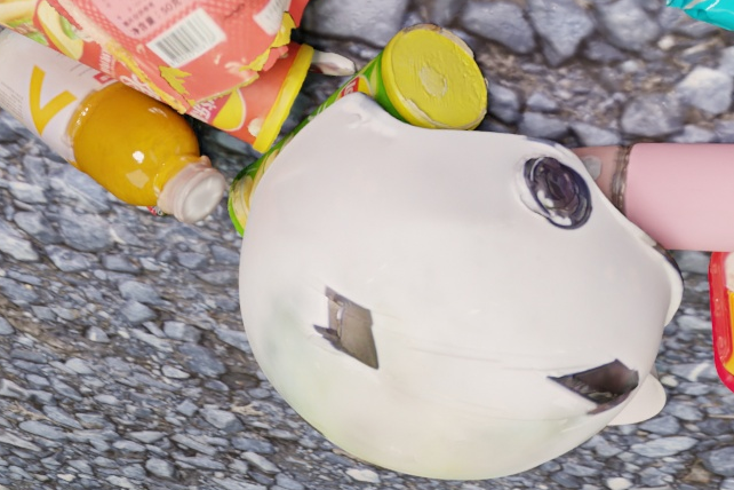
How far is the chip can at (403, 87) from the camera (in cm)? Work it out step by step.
Edges: (228, 193), (484, 76)
Physical size across the view ≈ 18.3 cm
Size in the image = √((484 - 228)² + (193 - 76)²) = 281 px
Focal length ≈ 1050 px
Distance = focal length × physical size / size in the image = 1050 × 18.3 / 281 = 68.4 cm
